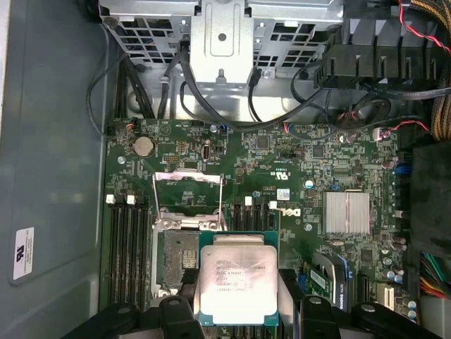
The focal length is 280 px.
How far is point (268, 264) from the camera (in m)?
0.155
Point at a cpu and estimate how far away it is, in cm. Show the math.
Position in the image: (236, 279)
Edges: (236, 234), (236, 325)
Size in the image = 325 - 234 = 91 px
True size ≈ 4.9 cm
Depth = focal length · true size / size in the image = 280 · 4.9 / 91 = 15.1 cm
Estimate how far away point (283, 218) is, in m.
0.287
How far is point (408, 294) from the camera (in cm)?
28.1
